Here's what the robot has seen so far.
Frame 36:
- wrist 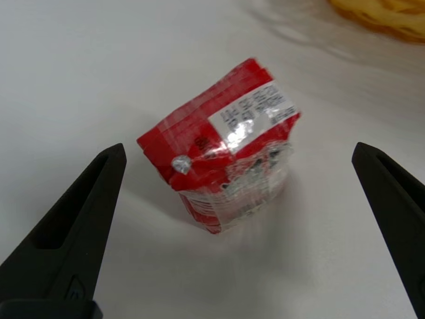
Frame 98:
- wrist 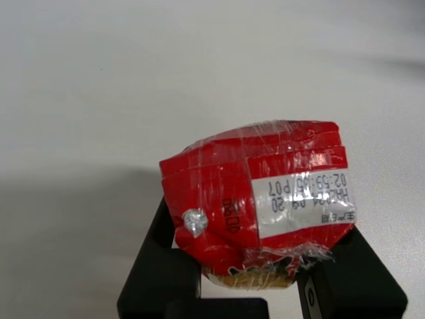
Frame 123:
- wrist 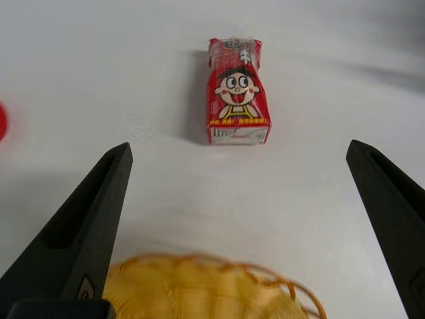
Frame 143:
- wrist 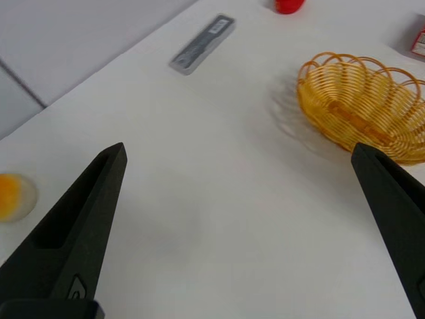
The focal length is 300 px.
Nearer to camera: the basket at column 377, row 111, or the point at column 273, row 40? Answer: The nearer to the camera, of the basket at column 377, row 111 and the point at column 273, row 40, is the basket at column 377, row 111.
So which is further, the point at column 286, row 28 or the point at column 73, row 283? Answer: Looking at the point at column 286, row 28 and the point at column 73, row 283, the one further back is the point at column 286, row 28.
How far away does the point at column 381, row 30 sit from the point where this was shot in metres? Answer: The point at column 381, row 30 sits 0.444 meters from the camera.
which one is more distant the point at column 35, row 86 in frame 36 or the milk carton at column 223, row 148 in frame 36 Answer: Measured from the camera, the farther of the point at column 35, row 86 in frame 36 and the milk carton at column 223, row 148 in frame 36 is the point at column 35, row 86 in frame 36.
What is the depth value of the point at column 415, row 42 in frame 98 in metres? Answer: The point at column 415, row 42 in frame 98 has a depth from the camera of 0.204 meters.
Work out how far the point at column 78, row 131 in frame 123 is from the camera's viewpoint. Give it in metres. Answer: The range from the camera to the point at column 78, row 131 in frame 123 is 0.275 meters.
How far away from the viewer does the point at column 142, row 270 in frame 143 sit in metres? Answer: In camera coordinates, the point at column 142, row 270 in frame 143 has a depth of 0.330 meters.
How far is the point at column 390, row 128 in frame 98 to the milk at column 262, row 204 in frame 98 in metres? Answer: The straight-line distance between the point at column 390, row 128 in frame 98 and the milk at column 262, row 204 in frame 98 is 0.159 meters.
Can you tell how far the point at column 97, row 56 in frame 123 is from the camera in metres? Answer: From the lens, the point at column 97, row 56 in frame 123 is about 0.291 meters away.
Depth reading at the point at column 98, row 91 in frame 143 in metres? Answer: The distance from the camera to the point at column 98, row 91 in frame 143 is 0.462 meters.
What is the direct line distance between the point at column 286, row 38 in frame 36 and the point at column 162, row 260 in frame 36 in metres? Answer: Taking depth into account, the point at column 286, row 38 in frame 36 and the point at column 162, row 260 in frame 36 are 0.162 meters apart.
